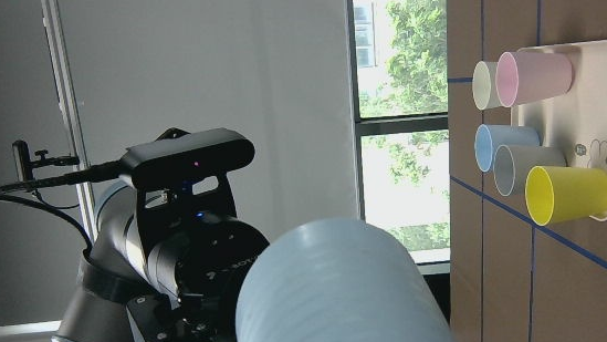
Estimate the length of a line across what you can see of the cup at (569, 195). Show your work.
True span ≈ 6.5 cm
Edges: (569, 167), (569, 219)
Span in the image = 219 - 167 = 52 px
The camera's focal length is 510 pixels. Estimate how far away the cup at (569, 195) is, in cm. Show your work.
Depth = focal length * true span / span in the image = 510 * 6.5 / 52 = 63.8 cm
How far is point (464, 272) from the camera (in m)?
1.31
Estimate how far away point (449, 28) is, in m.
1.23
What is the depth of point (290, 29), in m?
1.63
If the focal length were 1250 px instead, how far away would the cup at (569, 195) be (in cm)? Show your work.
Depth = focal length * true span / span in the image = 1250 * 6.5 / 52 = 156.2 cm
